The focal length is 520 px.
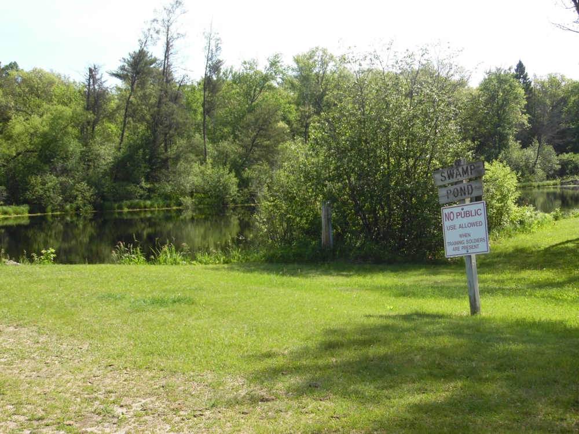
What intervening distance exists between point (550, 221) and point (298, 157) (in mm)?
13454

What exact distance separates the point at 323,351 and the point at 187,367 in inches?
65.8

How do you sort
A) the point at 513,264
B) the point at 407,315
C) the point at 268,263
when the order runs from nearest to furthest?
the point at 407,315 → the point at 513,264 → the point at 268,263

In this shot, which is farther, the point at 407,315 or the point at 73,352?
the point at 407,315

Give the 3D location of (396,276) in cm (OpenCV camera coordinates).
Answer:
(294, 162, 1417)

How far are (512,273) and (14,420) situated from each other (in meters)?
12.3

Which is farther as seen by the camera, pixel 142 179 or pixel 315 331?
pixel 142 179

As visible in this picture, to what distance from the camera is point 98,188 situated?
191ft

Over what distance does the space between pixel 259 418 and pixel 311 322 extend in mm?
3291

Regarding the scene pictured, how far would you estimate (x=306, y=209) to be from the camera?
19000 mm

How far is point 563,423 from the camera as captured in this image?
418 centimetres

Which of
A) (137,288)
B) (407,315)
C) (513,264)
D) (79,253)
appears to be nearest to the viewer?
(407,315)

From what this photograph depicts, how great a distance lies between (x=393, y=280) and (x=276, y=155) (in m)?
48.3

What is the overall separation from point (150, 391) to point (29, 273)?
977 centimetres

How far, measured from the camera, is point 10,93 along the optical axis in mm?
60188

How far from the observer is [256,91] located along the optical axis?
77875 mm

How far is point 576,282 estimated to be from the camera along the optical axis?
12.0m

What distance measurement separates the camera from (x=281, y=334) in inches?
290

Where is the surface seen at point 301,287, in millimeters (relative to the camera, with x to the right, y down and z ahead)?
(290, 1652, 12078)

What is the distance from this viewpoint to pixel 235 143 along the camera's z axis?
66562 mm

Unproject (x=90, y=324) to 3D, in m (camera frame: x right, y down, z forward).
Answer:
(-3.13, 1.69, 8.14)

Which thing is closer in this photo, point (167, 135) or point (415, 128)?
point (415, 128)

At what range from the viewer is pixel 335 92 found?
1817 cm
